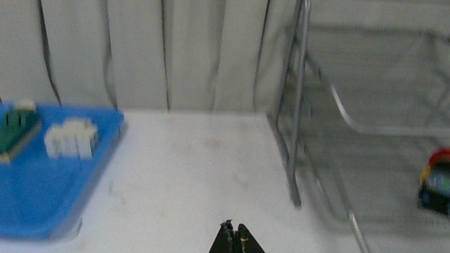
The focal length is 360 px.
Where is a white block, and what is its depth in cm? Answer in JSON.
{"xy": [70, 139], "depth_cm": 55.6}
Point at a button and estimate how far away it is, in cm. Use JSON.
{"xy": [444, 180], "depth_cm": 34.7}
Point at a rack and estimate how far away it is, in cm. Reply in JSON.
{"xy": [297, 128], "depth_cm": 51.5}
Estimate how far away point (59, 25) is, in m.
0.619
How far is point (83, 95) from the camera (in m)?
0.702
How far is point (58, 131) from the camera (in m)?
0.568
